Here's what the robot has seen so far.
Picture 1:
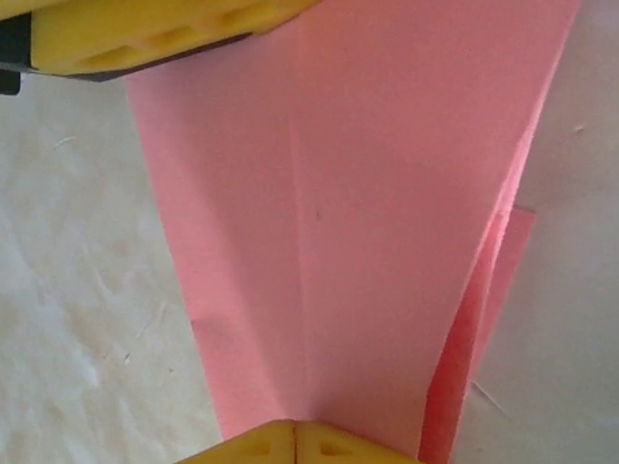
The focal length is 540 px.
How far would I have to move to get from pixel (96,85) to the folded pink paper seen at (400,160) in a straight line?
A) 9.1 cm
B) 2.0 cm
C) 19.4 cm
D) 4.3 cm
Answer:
A) 9.1 cm
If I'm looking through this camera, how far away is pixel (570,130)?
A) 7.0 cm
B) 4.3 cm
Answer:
A) 7.0 cm
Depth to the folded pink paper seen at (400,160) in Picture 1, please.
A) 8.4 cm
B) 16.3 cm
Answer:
A) 8.4 cm
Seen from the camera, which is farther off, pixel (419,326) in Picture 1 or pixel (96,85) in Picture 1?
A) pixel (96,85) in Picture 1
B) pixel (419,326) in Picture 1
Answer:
A) pixel (96,85) in Picture 1
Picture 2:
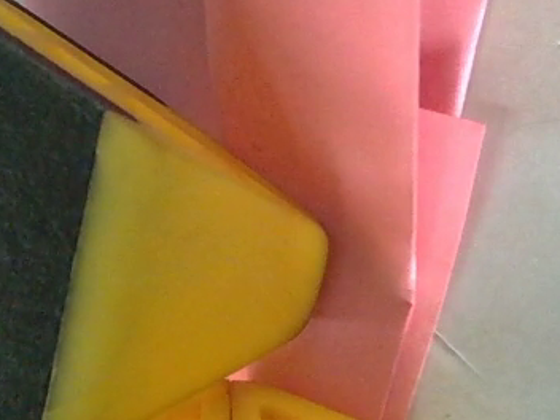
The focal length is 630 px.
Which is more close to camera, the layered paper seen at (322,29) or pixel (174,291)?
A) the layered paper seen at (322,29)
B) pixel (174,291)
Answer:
B) pixel (174,291)
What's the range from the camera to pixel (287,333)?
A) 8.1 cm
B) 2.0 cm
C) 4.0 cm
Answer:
A) 8.1 cm
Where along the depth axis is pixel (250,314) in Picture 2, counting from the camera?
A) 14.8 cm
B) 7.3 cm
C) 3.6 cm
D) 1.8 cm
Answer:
B) 7.3 cm
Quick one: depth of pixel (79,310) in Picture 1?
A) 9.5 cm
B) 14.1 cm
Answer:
B) 14.1 cm
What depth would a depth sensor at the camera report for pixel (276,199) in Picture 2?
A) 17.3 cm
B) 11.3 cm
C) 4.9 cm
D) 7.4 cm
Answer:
D) 7.4 cm
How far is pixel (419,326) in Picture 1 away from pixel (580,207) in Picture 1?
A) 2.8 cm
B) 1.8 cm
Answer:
A) 2.8 cm
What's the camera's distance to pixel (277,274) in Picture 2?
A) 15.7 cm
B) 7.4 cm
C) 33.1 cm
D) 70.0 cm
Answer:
B) 7.4 cm
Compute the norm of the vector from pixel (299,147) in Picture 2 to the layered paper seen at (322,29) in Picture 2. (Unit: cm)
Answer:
1.7 cm
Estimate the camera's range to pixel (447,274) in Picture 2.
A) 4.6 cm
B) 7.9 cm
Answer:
B) 7.9 cm
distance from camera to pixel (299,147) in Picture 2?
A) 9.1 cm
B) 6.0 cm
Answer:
A) 9.1 cm
